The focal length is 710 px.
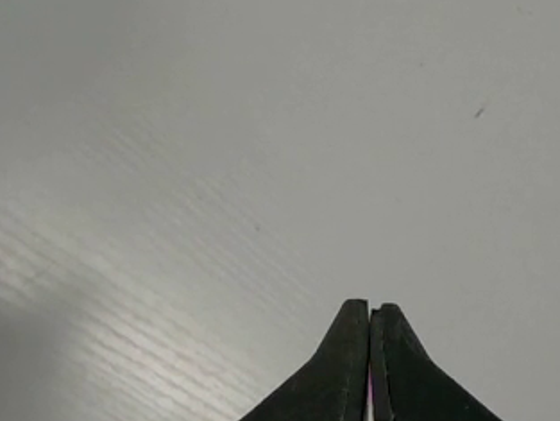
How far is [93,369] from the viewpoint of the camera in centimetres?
29.9

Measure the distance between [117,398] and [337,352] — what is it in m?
0.21

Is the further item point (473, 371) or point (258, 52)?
point (473, 371)

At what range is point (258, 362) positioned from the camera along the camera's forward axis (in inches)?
12.91

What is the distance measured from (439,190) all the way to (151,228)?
0.516ft

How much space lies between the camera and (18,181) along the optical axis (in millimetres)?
294

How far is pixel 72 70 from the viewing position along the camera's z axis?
305 millimetres

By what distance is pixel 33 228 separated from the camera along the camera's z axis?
29.5 cm

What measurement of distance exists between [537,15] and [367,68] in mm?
136

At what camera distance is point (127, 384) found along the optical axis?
304mm

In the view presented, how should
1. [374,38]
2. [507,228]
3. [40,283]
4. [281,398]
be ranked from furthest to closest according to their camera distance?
1. [507,228]
2. [374,38]
3. [40,283]
4. [281,398]

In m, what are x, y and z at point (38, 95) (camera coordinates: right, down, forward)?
(-0.096, -0.046, 0.299)

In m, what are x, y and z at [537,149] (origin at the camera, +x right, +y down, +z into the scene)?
(0.157, -0.037, 0.413)

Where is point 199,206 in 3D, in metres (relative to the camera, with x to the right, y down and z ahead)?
(-0.035, -0.002, 0.323)

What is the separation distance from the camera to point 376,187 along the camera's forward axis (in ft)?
1.19

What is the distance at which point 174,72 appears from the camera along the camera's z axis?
12.72 inches

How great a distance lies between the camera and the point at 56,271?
0.30 meters

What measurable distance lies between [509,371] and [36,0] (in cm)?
30.3

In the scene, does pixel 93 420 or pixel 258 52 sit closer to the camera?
pixel 93 420

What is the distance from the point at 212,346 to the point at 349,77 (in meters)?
0.15

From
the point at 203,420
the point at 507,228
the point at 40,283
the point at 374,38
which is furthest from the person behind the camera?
the point at 507,228

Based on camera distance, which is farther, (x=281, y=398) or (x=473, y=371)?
(x=473, y=371)

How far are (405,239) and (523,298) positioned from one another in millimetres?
90
